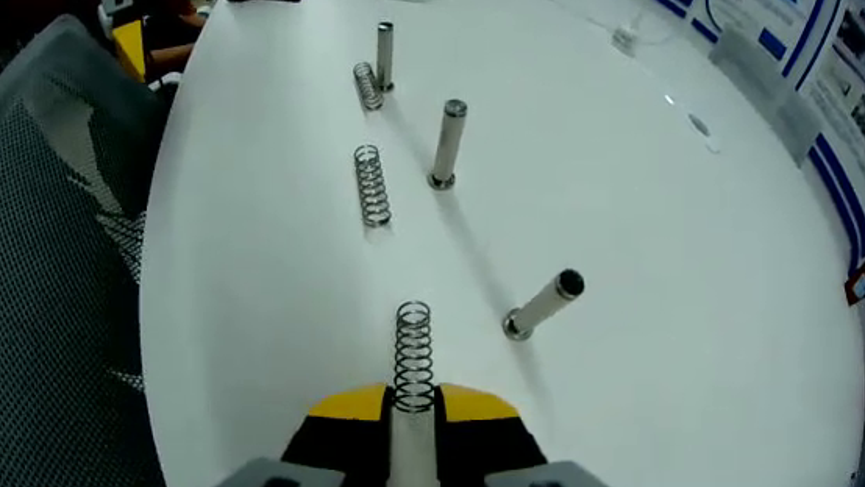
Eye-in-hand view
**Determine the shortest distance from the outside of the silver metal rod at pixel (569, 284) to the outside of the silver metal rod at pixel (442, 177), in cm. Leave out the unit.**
8

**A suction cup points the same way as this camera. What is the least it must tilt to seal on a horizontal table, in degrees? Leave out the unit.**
30

